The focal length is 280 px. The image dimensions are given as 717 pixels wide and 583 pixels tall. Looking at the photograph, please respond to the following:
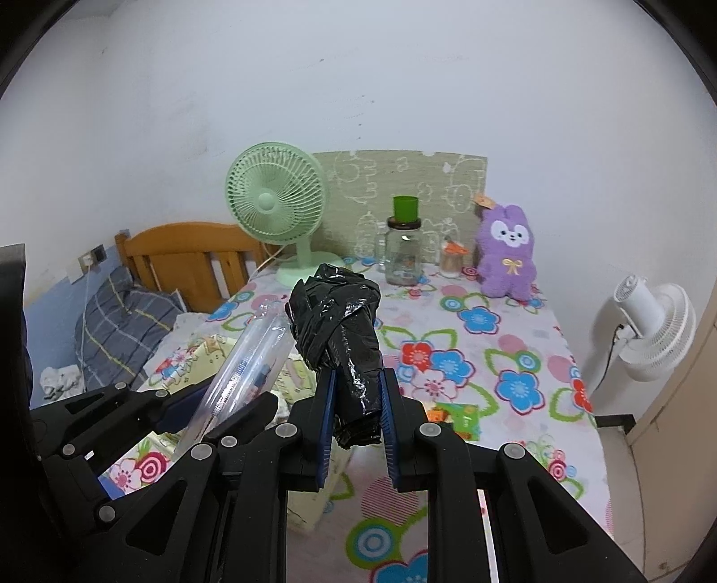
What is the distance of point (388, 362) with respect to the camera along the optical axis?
0.405m

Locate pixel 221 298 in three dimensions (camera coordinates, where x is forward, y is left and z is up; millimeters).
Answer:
(958, 509, 33)

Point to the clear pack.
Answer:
(256,354)

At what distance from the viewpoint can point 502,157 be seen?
504 mm

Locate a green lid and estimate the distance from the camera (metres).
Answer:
[405, 210], 0.519 metres

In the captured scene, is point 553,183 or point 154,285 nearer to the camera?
point 553,183

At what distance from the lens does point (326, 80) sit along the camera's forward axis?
500 millimetres

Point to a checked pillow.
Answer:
(117, 323)

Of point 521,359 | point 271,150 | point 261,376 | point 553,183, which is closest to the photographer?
point 261,376

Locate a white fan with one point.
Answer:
[650,328]

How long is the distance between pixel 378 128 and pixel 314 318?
60.2 centimetres

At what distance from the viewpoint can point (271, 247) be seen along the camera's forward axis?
769 mm

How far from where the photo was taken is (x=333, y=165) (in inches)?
24.67

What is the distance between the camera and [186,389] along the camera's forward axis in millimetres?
120

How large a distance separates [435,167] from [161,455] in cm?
75.0

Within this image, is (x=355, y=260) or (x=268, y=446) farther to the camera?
(x=355, y=260)

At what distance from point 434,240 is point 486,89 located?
0.412 m

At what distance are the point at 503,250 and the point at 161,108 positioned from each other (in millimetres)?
1161

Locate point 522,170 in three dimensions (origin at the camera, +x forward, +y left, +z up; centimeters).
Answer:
(50.3, -38.9, 32.1)

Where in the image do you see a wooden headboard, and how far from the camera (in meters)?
[188, 256], 0.869 meters

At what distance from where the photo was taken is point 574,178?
0.460 m

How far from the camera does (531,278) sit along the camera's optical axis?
506 mm

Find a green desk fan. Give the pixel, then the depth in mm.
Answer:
(278,202), 471 mm
